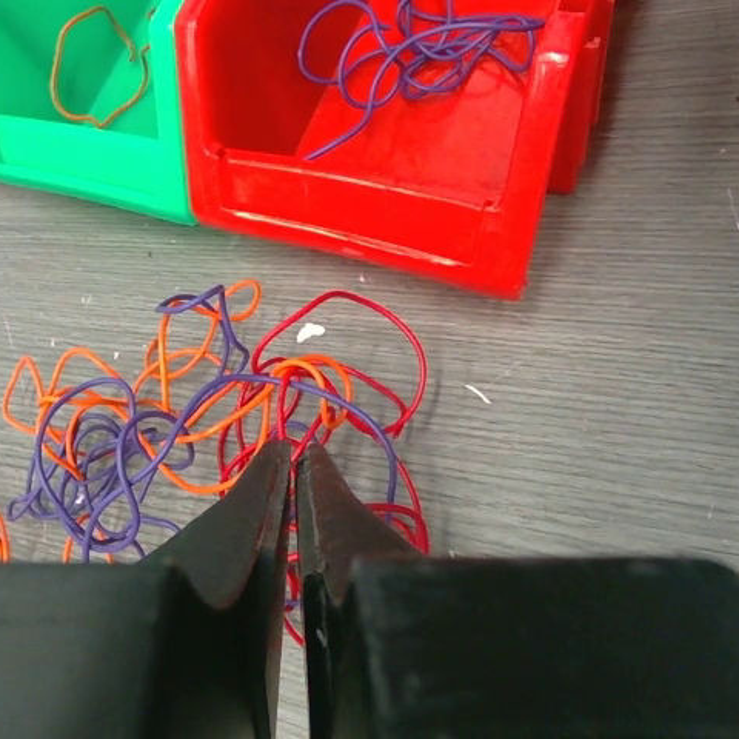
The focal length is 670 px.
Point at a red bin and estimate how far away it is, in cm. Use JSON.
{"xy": [417, 200], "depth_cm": 19.6}
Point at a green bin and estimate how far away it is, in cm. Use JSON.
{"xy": [113, 165], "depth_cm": 25.3}
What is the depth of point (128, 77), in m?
0.323
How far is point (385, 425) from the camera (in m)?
0.222
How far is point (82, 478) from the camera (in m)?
0.238
